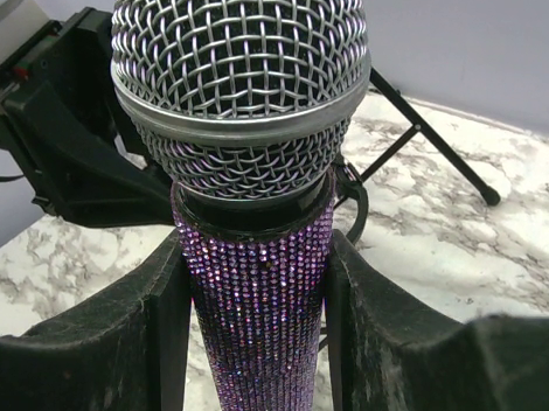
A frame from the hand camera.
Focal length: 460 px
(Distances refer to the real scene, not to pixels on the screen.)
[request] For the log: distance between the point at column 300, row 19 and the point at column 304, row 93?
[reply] about 1.2 centimetres
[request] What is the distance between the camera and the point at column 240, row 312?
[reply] about 10.2 centimetres
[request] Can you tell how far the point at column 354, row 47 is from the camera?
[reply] about 7.9 centimetres
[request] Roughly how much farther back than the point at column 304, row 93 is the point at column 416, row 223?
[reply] about 51.7 centimetres
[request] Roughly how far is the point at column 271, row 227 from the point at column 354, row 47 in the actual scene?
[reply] about 4.1 centimetres
